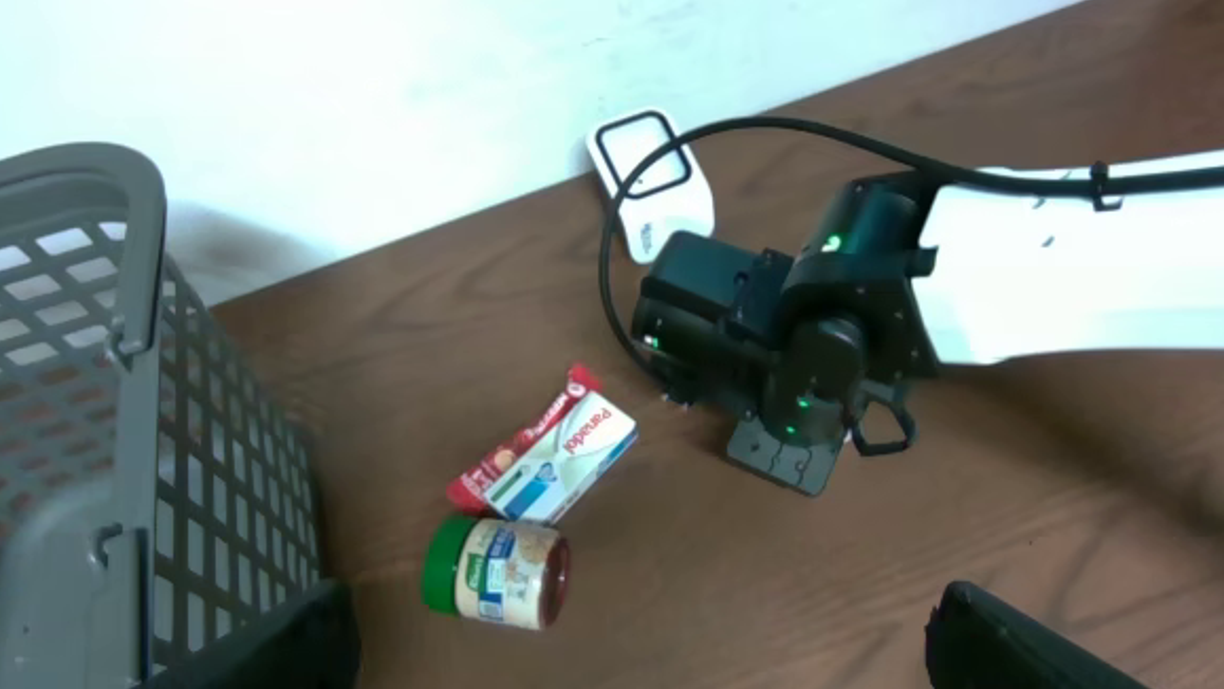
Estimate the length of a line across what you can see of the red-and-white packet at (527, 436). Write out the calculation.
True size: about 15.4 cm
Edges: (458, 506), (591, 373)
Size in pixels = sqrt((591 - 458)^2 + (506 - 373)^2) = 188 px
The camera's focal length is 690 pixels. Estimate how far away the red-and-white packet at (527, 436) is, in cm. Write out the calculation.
Depth = focal length * true size / size in pixels = 690 * 15.4 / 188 = 56.5 cm
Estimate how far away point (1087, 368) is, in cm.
56.5
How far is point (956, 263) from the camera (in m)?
0.25
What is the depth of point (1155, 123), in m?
0.72
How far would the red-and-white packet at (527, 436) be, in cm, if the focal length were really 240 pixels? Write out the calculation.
Depth = focal length * true size / size in pixels = 240 * 15.4 / 188 = 19.7 cm
